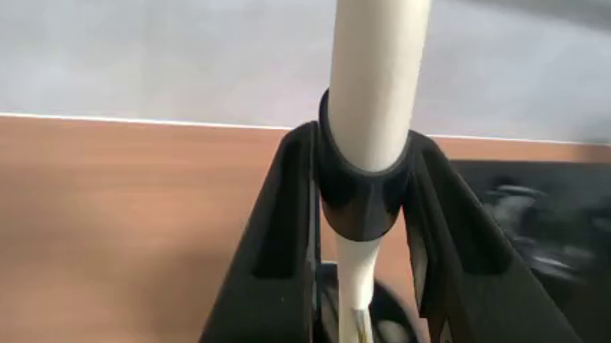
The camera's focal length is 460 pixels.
What's the camera depth reading for the spot at pixel (571, 179)?
1010 mm
Along the viewing direction, how far away is the spot at pixel (228, 127)?
786 mm
need distance the spot at pixel (31, 120) to the spot at pixel (0, 52)
101 mm
Tell me the distance from the camera to the spot at pixel (31, 120).
659 mm
Need depth of the spot at pixel (578, 9) from the camera.
795 mm
Depth to the spot at pixel (0, 52), please.
608 mm
